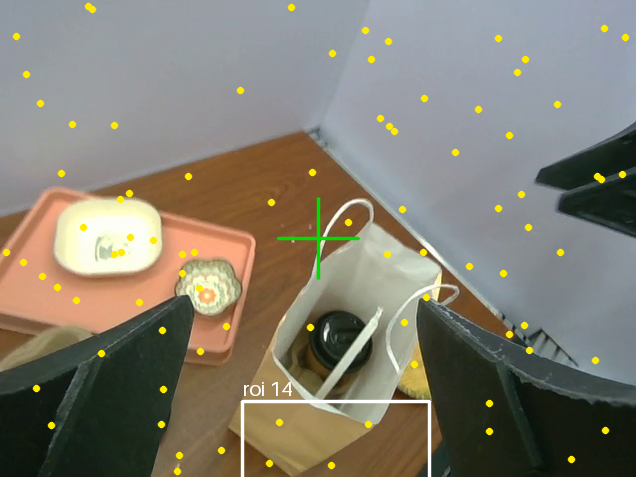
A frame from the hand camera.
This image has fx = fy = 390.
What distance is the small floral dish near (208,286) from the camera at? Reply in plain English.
The small floral dish near (208,286) sits about 614 millimetres away.
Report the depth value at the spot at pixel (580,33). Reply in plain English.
That's 607 millimetres.
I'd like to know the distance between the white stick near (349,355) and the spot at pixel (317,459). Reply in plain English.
Just about 123 millimetres.
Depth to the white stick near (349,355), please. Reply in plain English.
I'd say 488 millimetres.
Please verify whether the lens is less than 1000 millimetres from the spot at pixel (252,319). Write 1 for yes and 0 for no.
1
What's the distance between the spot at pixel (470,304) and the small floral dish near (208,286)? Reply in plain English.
approx 547 millimetres
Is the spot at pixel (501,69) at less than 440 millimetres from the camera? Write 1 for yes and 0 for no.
0
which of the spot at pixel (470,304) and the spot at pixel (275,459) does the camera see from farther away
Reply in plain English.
The spot at pixel (470,304) is further.
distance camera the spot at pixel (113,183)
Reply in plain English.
Close to 709 millimetres.
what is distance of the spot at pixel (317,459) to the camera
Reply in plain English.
Close to 427 millimetres.
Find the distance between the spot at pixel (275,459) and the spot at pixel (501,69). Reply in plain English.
Roughly 745 millimetres in a straight line.
